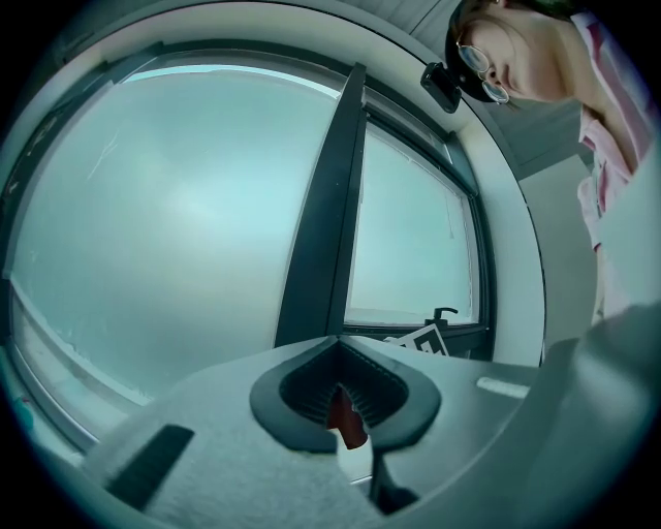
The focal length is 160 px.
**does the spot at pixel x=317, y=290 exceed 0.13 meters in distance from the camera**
Yep

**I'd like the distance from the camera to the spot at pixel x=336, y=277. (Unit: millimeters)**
291 millimeters

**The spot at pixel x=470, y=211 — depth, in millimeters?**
722 millimeters

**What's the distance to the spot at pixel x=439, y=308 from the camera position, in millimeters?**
474 millimeters

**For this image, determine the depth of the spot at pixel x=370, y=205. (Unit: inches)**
18.5 inches

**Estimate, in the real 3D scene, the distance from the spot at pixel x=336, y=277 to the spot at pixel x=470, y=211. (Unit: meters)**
0.966 meters

